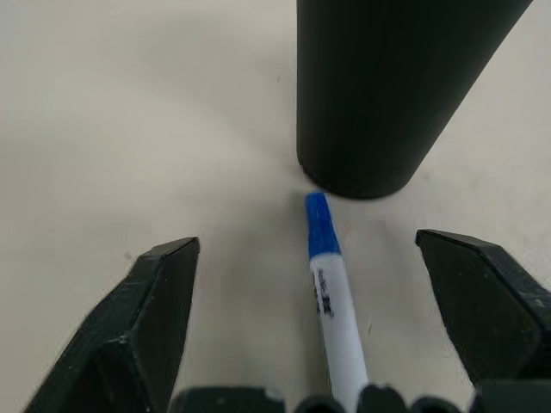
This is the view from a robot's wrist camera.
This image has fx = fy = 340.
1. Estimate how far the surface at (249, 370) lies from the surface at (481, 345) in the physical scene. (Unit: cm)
About 7.6cm.
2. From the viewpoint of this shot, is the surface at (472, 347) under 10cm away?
Yes.
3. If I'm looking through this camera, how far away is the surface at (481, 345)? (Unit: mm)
About 72mm.
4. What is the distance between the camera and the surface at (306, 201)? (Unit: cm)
About 14.6cm.
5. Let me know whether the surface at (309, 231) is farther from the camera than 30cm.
No.
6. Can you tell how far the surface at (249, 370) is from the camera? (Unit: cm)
About 11.8cm.
